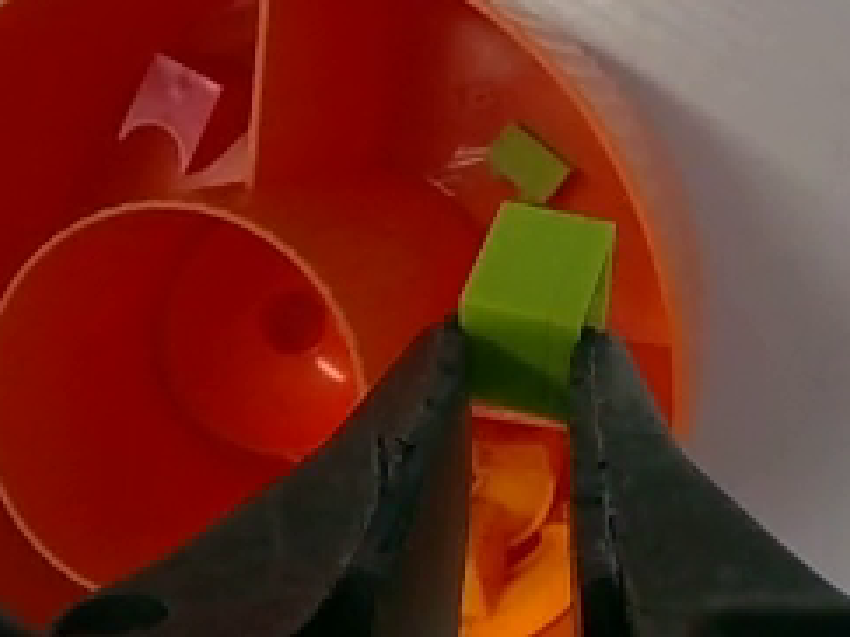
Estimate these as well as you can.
gripper aperture needed for the green brick in cm? 1.5
Given the central round cup and the green brick, return the one closer to the camera. green brick
Guess the length of the green brick. In cm, please. 2.2
